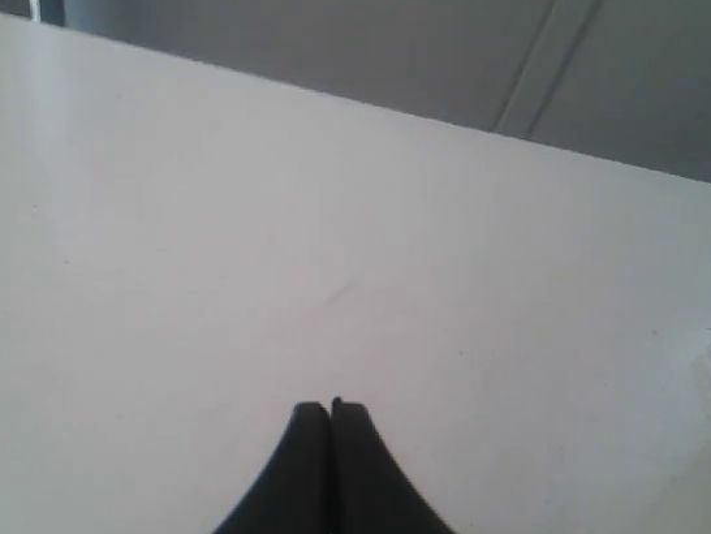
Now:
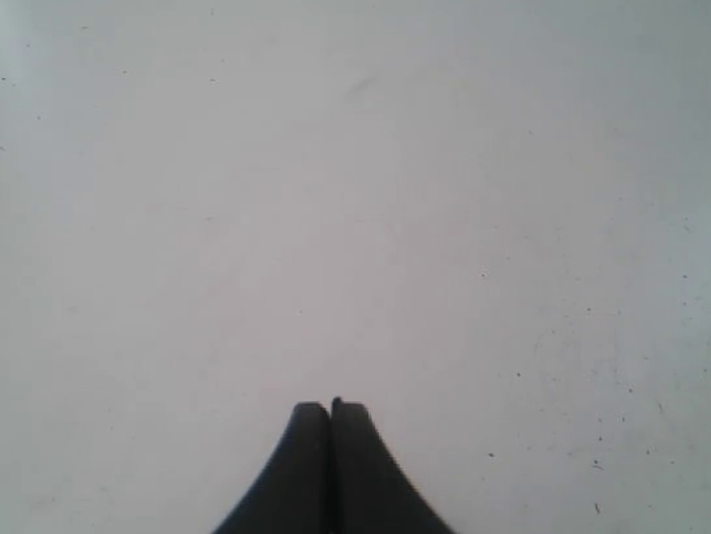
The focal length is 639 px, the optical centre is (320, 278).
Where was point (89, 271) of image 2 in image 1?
[117, 460]
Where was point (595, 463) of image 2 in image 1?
out of view
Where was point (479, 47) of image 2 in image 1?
[435, 263]
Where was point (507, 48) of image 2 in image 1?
[456, 266]
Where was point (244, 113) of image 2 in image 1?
[244, 318]
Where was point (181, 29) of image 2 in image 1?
[205, 226]
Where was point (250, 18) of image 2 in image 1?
[260, 219]
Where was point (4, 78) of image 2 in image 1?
[66, 269]
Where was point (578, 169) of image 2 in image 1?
[488, 394]
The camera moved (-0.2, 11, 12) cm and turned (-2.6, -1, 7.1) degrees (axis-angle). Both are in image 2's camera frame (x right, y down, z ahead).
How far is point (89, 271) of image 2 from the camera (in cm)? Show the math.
Same point in image 1: (117, 460)
Lens distortion: small
With the camera's turn undone = (117, 460) rotated by (2.6, 1, -7.1) degrees = (153, 451)
Parallax in y = 451 - 271 = 180 px
Pixels from centre = 451 - 278 = 173 px
Depth = (focal length * move down - pixels from centre * move ahead) / parallax = (639 * 11 - 173 * 12) / 180 = (7029 - 2076) / 180 = 4953 / 180 = 27.5 cm
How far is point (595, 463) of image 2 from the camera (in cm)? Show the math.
Same point in image 1: out of view, so can't triangulate
Estimated depth ≈ 23.7 cm
